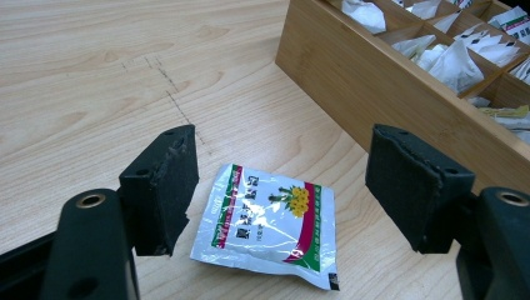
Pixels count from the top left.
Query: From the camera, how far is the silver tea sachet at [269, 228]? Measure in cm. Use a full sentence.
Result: Measured from the camera, the silver tea sachet at [269, 228] is 16.0 centimeters away.
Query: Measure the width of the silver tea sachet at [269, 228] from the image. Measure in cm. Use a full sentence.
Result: The width of the silver tea sachet at [269, 228] is 8.1 centimeters.
